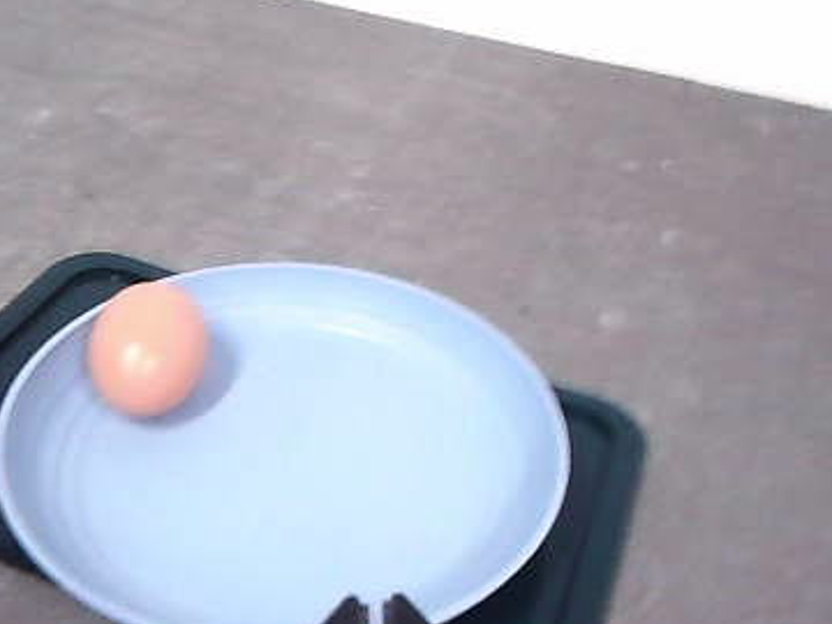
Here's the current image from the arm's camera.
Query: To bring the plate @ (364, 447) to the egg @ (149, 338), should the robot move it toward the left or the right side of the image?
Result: left
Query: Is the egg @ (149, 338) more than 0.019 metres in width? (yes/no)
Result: yes
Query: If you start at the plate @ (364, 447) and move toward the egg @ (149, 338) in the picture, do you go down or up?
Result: up
